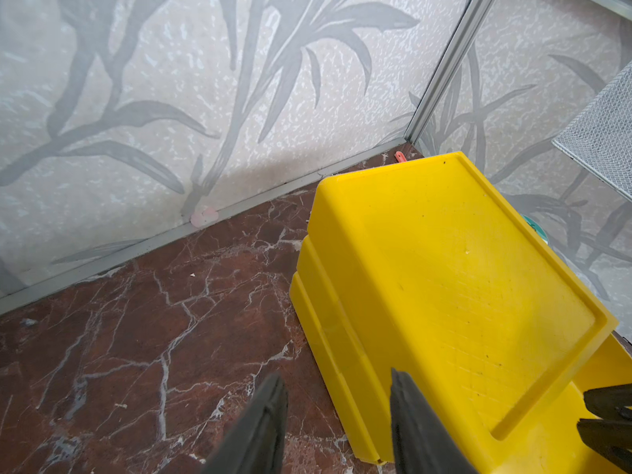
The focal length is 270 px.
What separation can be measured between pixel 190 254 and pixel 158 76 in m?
0.216

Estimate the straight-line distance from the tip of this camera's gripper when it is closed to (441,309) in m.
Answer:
0.114

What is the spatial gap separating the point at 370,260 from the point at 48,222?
0.371m

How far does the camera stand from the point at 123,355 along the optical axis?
1.063ft

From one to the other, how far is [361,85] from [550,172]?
445 mm

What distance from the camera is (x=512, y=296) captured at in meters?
0.197

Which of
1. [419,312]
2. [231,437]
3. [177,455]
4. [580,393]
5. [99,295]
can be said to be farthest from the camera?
[99,295]

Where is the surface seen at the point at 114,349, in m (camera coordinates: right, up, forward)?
(-0.230, -0.121, 0.326)

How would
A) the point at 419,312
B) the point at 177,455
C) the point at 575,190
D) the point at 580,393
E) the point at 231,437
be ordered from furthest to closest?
the point at 575,190 > the point at 177,455 > the point at 580,393 > the point at 419,312 > the point at 231,437

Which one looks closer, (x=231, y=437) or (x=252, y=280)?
(x=231, y=437)

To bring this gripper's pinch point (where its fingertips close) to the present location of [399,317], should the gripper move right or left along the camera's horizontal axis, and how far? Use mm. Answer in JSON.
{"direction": "right", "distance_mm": 46}

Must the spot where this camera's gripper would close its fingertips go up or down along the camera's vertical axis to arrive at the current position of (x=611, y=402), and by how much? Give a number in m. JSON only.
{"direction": "down", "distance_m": 0.057}

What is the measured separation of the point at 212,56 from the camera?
311 mm

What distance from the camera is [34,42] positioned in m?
0.227

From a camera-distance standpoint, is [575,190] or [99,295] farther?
[575,190]

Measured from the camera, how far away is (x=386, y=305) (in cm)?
17.3

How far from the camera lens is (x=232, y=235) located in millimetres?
437

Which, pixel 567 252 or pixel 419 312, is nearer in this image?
pixel 419 312

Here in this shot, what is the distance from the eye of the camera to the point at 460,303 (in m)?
0.183

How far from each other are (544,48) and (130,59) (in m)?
0.670

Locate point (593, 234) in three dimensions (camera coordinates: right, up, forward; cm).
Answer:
(59.0, 0.4, 51.6)

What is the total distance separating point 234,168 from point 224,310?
21.0 cm

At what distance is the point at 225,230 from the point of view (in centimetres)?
43.8

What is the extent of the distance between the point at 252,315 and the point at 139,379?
135mm

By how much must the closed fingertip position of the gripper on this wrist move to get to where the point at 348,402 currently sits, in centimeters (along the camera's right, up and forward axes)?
(2.7, -11.0, 17.8)

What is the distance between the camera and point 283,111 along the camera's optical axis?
1.404ft

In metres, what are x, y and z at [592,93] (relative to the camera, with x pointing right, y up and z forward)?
(0.506, 0.246, 0.443)
